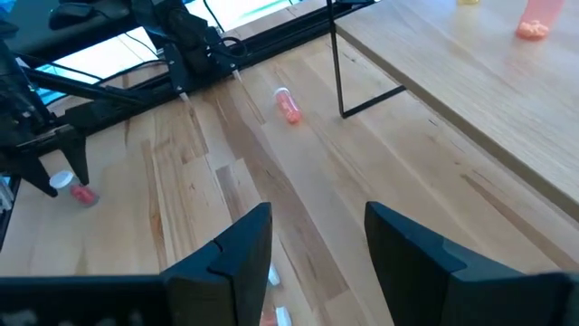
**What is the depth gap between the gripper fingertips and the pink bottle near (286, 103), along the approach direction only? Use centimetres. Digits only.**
36.9

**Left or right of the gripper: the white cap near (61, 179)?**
left

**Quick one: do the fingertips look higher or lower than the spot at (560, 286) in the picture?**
higher

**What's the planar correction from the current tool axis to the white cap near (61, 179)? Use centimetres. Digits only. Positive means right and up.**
(-32.8, -10.3)

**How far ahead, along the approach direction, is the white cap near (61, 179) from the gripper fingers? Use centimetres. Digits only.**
26.2

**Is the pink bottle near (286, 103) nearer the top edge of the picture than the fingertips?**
yes

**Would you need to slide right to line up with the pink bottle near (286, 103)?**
no

